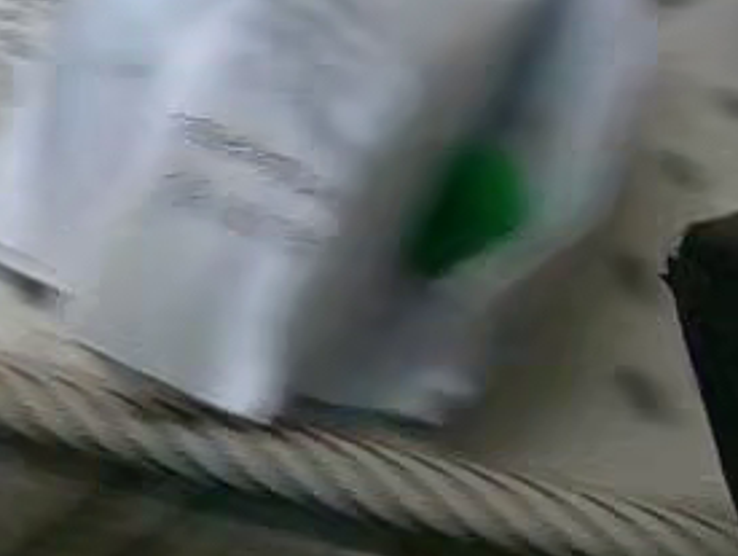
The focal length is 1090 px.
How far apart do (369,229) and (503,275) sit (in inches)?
0.76

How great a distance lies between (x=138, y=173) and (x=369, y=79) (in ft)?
0.104

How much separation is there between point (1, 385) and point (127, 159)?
0.034 meters

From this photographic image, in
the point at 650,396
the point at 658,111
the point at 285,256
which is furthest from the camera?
the point at 658,111

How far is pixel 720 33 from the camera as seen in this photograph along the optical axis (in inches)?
7.32

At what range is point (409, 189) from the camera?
13.0 centimetres

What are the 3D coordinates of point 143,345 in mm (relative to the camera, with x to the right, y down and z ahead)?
(-28, 8, 134)

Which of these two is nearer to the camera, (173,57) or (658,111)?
(173,57)

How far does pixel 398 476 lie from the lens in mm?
139

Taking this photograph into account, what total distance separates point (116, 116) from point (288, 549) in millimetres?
60

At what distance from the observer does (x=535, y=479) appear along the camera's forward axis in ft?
0.463

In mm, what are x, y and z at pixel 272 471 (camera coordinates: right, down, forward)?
(-12, 24, 138)

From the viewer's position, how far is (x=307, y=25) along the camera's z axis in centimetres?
13.9

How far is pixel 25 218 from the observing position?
0.487 ft

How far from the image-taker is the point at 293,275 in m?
0.126

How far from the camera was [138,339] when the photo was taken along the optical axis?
135 millimetres

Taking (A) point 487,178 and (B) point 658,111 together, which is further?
(B) point 658,111
